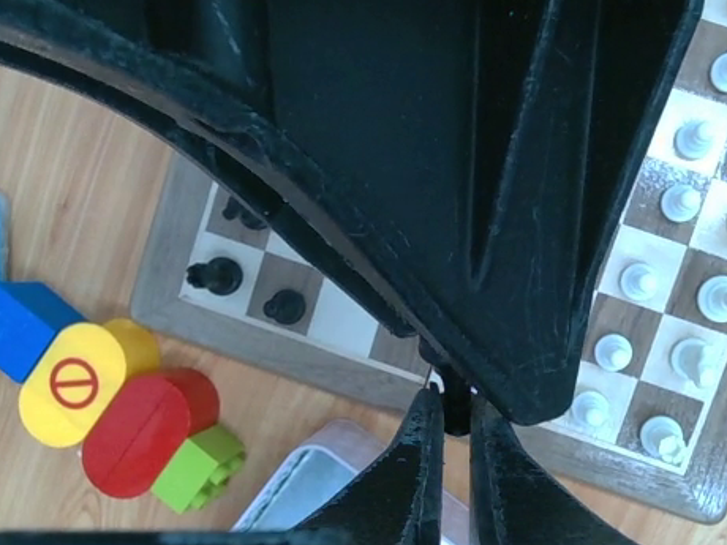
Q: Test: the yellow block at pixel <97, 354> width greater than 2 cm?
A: Yes
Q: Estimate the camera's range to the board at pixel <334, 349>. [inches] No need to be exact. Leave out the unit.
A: 12
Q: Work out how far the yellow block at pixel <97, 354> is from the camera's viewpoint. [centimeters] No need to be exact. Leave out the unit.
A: 31
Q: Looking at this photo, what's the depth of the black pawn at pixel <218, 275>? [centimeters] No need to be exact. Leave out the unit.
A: 30
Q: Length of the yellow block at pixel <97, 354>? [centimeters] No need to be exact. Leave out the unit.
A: 7
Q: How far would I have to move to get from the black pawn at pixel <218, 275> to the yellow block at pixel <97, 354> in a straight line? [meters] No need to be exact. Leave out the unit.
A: 0.07
